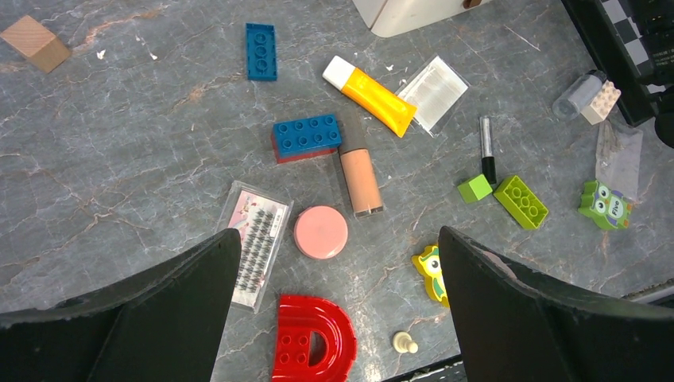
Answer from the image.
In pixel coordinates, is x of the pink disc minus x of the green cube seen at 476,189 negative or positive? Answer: Negative
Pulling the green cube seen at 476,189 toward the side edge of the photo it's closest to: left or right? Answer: Right
